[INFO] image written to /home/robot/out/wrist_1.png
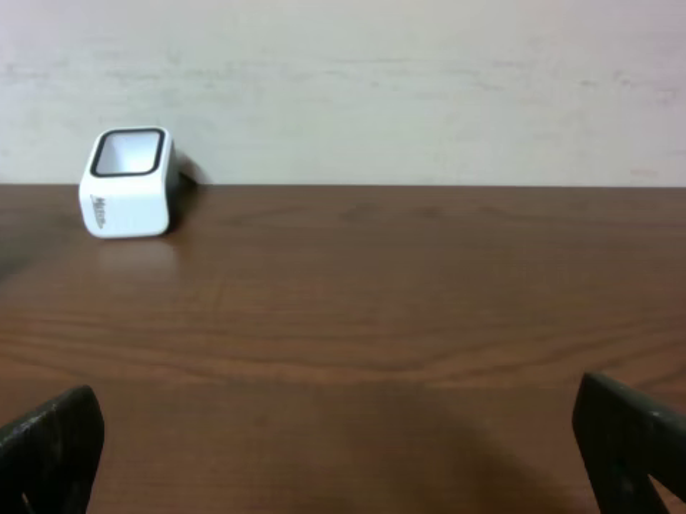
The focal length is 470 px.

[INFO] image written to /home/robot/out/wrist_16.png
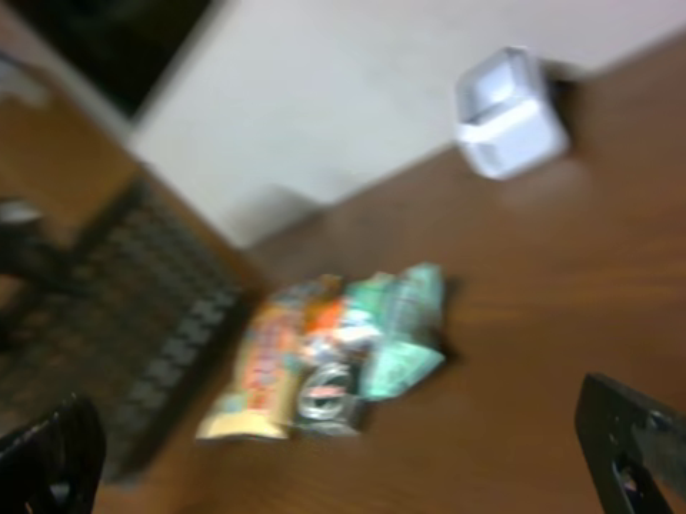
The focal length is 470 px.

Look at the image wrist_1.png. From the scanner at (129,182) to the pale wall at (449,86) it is 369 millimeters.
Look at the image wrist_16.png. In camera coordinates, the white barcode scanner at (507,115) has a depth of 455 millimeters.
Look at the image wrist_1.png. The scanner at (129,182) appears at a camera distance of 457 millimeters.
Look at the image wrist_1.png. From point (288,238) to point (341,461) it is 269 millimeters.
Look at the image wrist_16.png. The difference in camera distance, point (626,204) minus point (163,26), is -438 millimeters.
